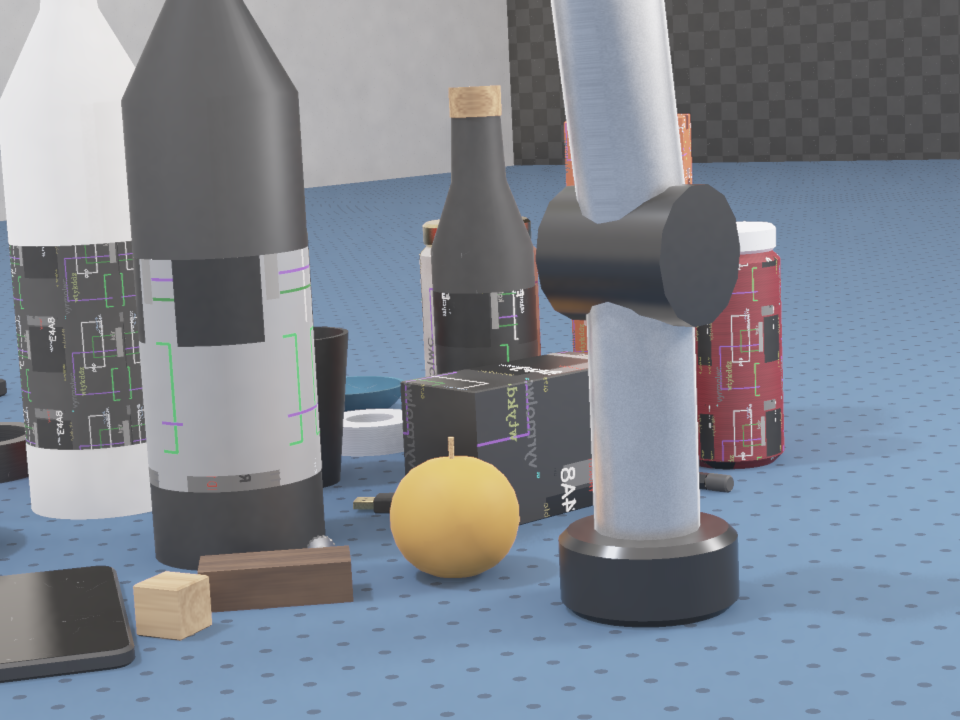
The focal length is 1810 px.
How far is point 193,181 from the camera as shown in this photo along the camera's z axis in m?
0.87

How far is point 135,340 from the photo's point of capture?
3.338 ft

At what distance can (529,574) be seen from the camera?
2.831 ft

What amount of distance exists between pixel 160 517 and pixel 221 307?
11.6cm

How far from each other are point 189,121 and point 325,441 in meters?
0.27

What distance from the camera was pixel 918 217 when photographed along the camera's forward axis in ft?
9.08

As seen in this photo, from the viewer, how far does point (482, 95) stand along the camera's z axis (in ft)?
3.36

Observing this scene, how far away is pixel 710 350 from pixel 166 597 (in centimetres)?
40.1

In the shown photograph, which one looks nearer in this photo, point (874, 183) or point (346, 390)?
point (346, 390)

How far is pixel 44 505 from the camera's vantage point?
103.2cm

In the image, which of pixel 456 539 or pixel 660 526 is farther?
pixel 456 539

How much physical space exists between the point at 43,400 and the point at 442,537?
0.30 meters

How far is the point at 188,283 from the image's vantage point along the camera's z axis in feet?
2.87

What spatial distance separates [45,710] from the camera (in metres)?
0.70

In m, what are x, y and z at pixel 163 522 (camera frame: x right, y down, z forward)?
(-0.159, 0.082, 0.908)

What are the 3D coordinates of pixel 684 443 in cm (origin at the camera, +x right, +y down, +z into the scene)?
(8.8, 3.6, 77.8)

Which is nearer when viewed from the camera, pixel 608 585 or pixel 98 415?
pixel 608 585
